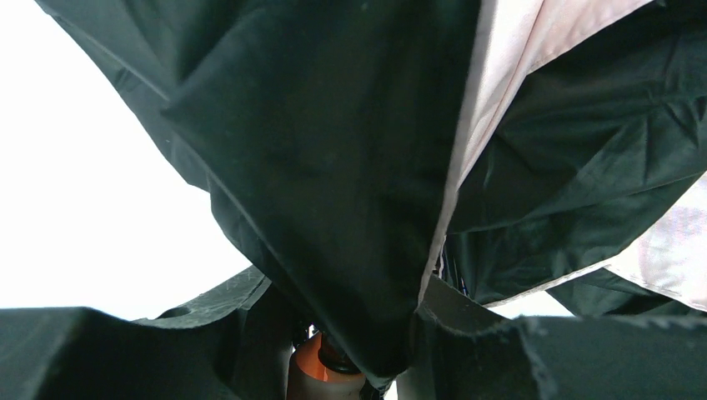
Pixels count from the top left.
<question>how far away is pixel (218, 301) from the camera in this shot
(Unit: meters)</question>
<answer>Around 0.082m.</answer>
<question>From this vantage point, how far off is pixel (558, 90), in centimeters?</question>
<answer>About 12.0cm.</answer>
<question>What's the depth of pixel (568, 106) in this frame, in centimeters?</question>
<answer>It's roughly 12.0cm from the lens.</answer>
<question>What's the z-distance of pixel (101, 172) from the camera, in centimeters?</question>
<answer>Pixel (101, 172) sits about 19.5cm away.</answer>
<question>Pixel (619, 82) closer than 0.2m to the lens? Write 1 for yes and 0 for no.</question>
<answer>1</answer>
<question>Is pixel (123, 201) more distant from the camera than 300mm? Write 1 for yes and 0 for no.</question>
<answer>0</answer>
